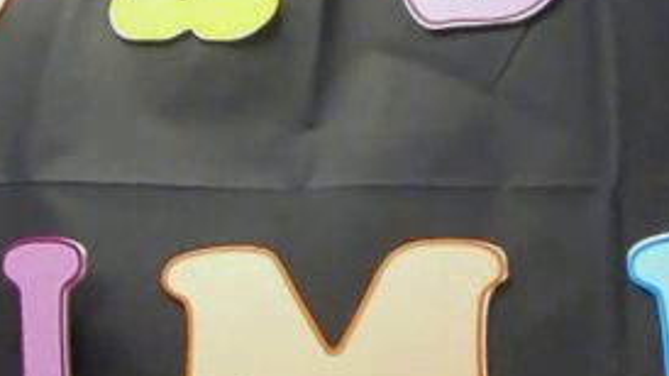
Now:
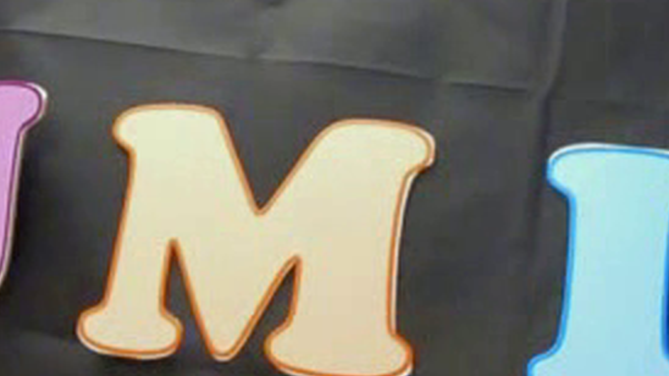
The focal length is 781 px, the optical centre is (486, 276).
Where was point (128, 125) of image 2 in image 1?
[177, 274]
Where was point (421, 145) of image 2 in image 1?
[492, 259]
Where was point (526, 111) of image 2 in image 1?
[594, 207]
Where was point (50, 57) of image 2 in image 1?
[80, 207]
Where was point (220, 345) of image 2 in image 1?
out of view
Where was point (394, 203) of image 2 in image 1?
[474, 325]
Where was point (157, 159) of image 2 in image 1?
[214, 307]
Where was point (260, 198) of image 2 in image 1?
[331, 337]
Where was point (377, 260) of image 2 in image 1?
out of view
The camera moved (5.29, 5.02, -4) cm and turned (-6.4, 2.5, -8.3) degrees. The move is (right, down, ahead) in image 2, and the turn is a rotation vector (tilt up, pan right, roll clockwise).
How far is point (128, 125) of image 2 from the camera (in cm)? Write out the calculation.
Same point in image 1: (177, 274)
Lens distortion: too large to triangulate
Depth by eye ≈ 83.4 cm
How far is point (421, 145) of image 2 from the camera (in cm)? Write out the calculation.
Same point in image 1: (492, 259)
Lens distortion: too large to triangulate
Depth by eye ≈ 85.7 cm
